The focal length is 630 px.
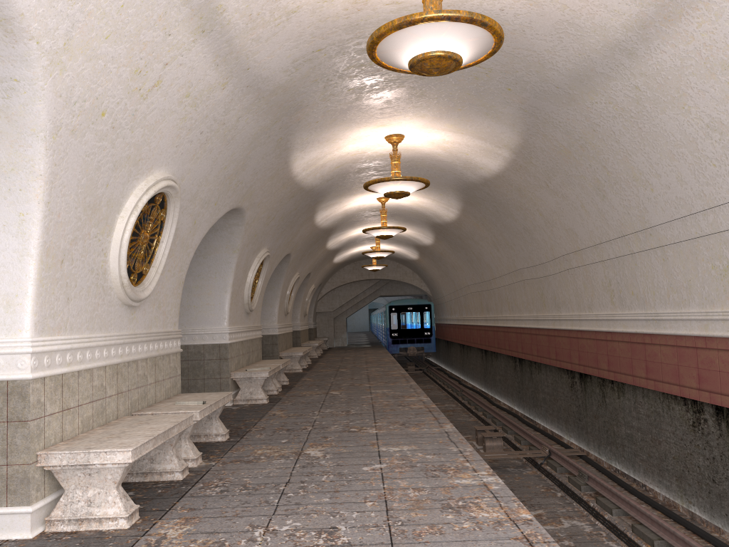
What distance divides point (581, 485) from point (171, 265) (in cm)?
573

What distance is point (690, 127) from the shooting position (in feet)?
18.2

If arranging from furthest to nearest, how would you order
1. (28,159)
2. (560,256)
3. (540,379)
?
(540,379)
(560,256)
(28,159)

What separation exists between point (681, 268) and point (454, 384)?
530 inches

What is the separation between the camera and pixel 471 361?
20.7m

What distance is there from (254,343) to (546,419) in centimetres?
593

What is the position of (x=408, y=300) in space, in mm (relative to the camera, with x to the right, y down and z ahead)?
(1993, 1196, 28280)

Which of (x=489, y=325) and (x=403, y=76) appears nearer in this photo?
(x=403, y=76)

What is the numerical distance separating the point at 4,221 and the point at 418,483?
3.41 m

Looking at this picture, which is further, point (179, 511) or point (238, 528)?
point (179, 511)

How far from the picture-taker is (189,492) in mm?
4826

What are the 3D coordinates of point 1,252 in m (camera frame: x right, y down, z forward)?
(-2.30, -0.13, 4.00)

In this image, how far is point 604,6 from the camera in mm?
5011

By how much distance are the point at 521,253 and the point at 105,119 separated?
9.45 m

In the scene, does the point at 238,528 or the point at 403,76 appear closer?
the point at 238,528

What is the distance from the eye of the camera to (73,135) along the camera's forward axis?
402cm

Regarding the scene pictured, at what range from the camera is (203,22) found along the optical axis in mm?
4483

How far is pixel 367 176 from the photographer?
12.0 meters

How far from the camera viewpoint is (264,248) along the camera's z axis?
1158 centimetres

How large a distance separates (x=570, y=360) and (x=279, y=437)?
5680 millimetres

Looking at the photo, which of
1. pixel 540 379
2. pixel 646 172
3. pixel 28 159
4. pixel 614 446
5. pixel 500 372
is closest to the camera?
pixel 28 159

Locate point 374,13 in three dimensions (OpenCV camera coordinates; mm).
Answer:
(85, -2306, 5594)

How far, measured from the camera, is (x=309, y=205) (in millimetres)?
12211
